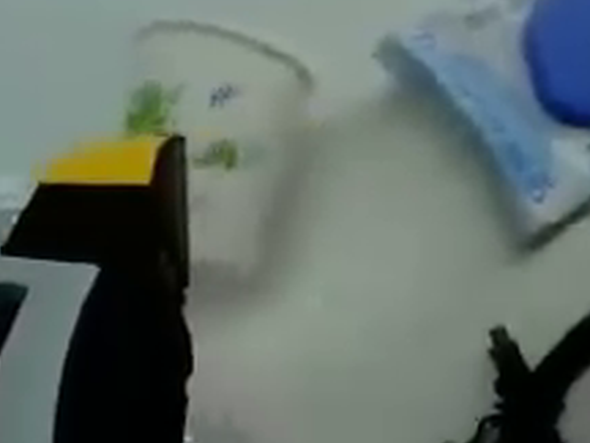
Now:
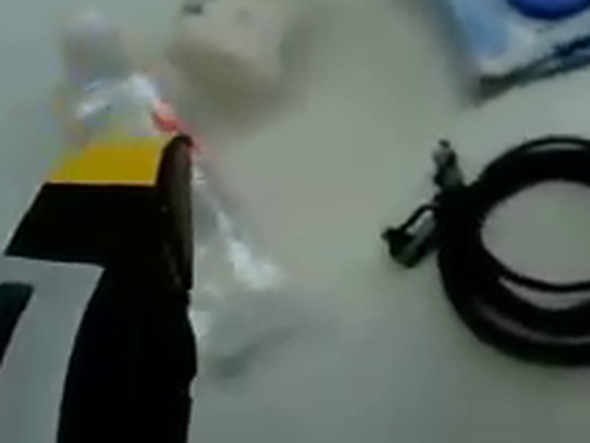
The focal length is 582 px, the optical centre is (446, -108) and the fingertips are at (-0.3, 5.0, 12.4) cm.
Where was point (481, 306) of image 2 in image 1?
out of view
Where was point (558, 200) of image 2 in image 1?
out of view
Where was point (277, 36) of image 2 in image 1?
[254, 217]
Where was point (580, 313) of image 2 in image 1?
out of view
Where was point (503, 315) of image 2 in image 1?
out of view
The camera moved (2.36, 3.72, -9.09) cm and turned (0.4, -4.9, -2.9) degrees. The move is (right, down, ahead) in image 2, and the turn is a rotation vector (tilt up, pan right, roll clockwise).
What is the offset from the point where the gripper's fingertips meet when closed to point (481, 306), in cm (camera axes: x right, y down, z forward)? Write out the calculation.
In image 1: out of view, so can't triangulate
Estimated depth: about 18.8 cm
Right of the camera: about 1.4 cm
Down from the camera: about 16.4 cm
Offset = (right, down, depth) - fingertips = (1.4, 16.4, 18.8) - (-0.3, 5.0, 12.4) = (1.7, 11.4, 6.4) cm
Between the fingers? no
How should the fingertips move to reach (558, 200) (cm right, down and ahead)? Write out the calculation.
In image 1: out of view, so can't triangulate
Estimated depth: about 23.6 cm
Right of the camera: about 5.1 cm
Down from the camera: about 14.1 cm
Offset = (right, down, depth) - fingertips = (5.1, 14.1, 23.6) - (-0.3, 5.0, 12.4) = (5.4, 9.1, 11.2) cm
Between the fingers? no
